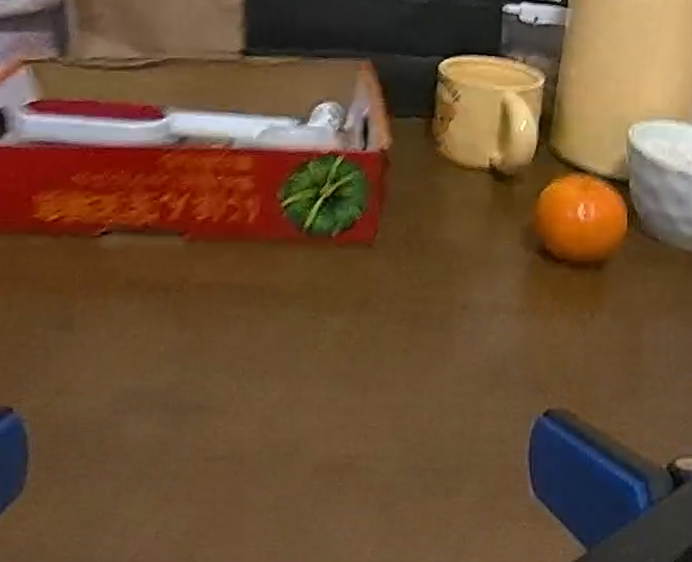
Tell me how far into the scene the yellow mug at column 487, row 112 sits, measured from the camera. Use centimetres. Around 63.7 cm
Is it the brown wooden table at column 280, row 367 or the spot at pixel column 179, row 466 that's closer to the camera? The spot at pixel column 179, row 466
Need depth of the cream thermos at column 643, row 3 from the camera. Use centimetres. Around 58.1 cm
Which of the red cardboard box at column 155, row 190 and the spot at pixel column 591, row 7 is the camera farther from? The spot at pixel column 591, row 7
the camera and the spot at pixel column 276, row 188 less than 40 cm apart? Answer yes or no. No
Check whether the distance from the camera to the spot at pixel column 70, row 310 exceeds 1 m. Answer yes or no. No
